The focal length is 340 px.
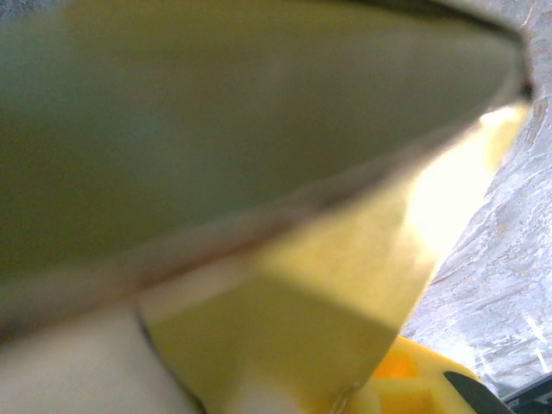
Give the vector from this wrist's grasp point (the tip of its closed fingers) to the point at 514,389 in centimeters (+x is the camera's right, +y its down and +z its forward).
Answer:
(27.9, 17.9, 30.0)

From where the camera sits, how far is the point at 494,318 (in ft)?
0.952

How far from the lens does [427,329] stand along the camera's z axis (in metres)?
0.313

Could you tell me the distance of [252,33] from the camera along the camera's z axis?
0.345 ft

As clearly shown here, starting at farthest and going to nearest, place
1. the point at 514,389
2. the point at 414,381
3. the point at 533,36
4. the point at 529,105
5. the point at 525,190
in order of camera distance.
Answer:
the point at 514,389 → the point at 525,190 → the point at 529,105 → the point at 533,36 → the point at 414,381

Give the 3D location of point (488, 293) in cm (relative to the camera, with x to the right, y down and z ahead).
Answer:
(16.8, 6.9, 26.6)

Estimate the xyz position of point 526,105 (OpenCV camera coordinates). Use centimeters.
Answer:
(11.8, -4.8, 15.7)

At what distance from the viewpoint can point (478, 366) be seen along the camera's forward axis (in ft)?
1.184

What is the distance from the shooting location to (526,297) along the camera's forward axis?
0.264m

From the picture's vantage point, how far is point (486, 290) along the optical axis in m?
0.262

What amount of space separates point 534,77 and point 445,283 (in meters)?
0.163

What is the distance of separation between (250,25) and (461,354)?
0.373m

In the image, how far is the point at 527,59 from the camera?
14.4 centimetres

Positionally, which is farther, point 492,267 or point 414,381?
point 492,267

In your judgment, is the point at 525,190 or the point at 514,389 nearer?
the point at 525,190

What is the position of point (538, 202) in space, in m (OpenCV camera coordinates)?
(0.154, -0.003, 0.197)

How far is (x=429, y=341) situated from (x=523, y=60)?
0.902ft

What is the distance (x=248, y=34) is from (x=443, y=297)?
259mm

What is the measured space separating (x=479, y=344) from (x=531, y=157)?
22.7cm

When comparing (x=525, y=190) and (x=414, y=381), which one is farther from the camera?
(x=525, y=190)

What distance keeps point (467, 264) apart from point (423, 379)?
21.4 centimetres

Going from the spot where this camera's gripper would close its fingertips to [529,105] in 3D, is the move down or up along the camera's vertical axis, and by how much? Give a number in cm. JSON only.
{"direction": "up", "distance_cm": 8.3}

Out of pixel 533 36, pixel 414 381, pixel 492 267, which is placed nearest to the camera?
pixel 414 381

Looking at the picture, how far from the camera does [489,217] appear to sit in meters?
0.209

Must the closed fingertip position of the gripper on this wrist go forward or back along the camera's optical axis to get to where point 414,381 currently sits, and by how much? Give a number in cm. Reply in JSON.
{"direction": "back", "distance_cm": 3.4}

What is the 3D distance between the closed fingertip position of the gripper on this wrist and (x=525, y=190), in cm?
17.8

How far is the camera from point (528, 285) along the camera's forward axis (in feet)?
0.832
